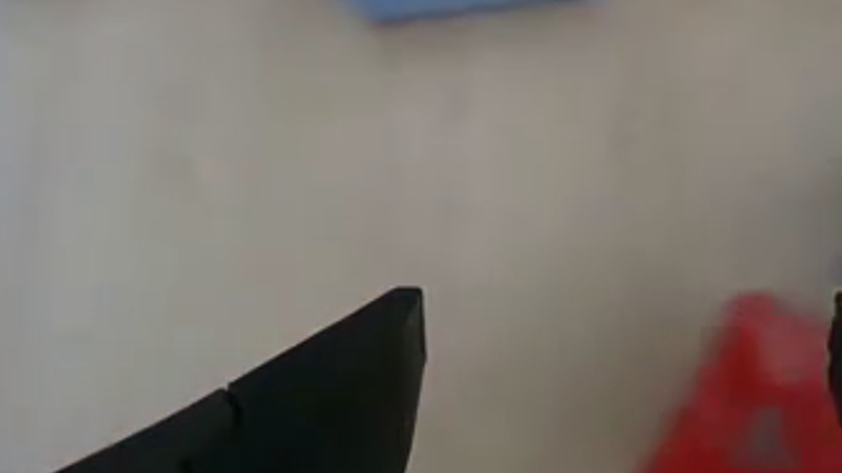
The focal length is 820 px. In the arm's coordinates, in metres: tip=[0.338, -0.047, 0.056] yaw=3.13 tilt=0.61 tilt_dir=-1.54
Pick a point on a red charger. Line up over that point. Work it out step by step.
Red charger: at (757, 464)
Where the gripper would land: (606, 354)
Offset right in the image: about 0.028 m
Offset up in the image: about -0.022 m
Image right, in the arm's axes = (cos(yaw), sin(yaw)) = (cos(3.13), sin(3.13)) = (-1.000, 0.012)
Image up, in the arm's axes = (-sin(yaw), cos(yaw)) = (-0.012, -1.000)
Move = offset right * image right + offset up * image up = 0.028 * (-1.000, 0.012) + (-0.022) * (-0.012, -1.000) = (-0.028, 0.022) m
New position = tip + move = (0.338, -0.047) + (-0.028, 0.022) = (0.310, -0.025) m
Distance to move = sqrt((-0.028)^2 + 0.022^2) = 0.036 m
Lined up already (within 0.02 m)? 0.036 >= 0.02, so no
